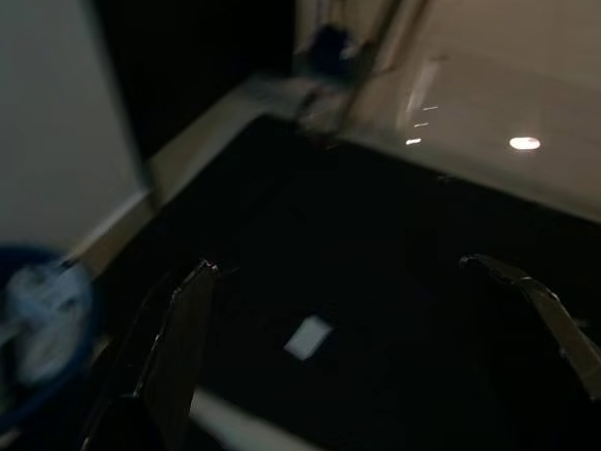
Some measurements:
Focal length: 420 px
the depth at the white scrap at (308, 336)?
92.2 centimetres.
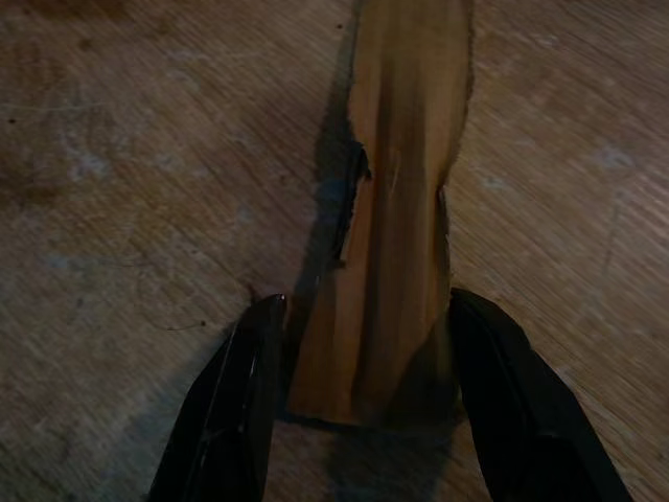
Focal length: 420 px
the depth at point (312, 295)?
11.2 centimetres.
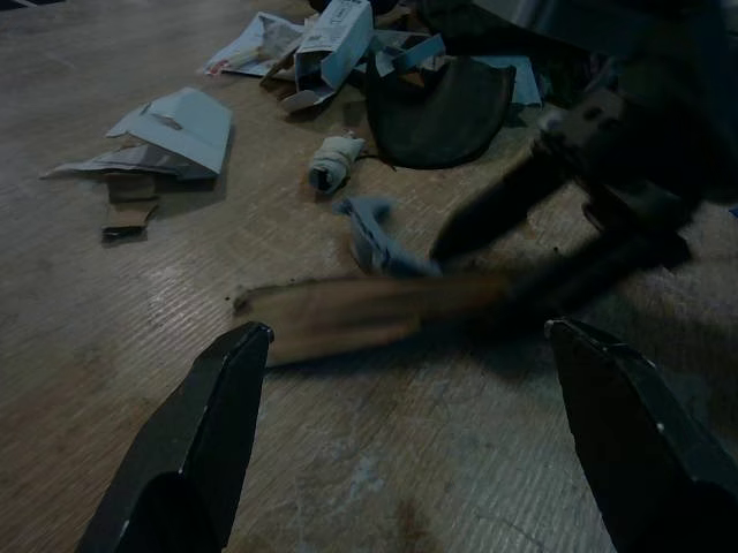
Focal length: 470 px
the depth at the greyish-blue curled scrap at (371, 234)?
21.9 centimetres.
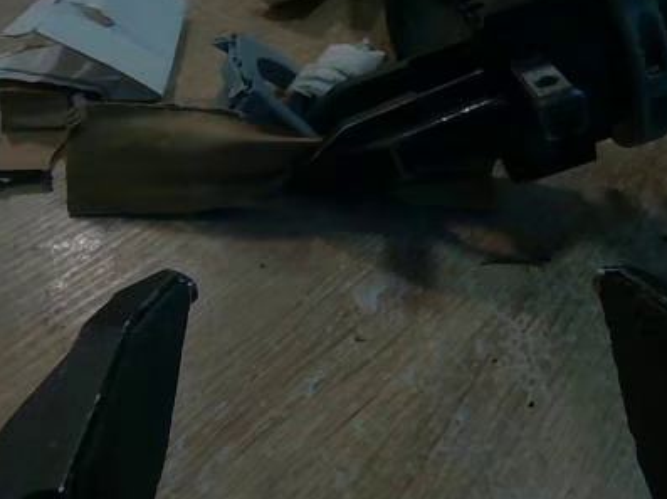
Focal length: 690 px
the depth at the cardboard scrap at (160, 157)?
22.2 centimetres.
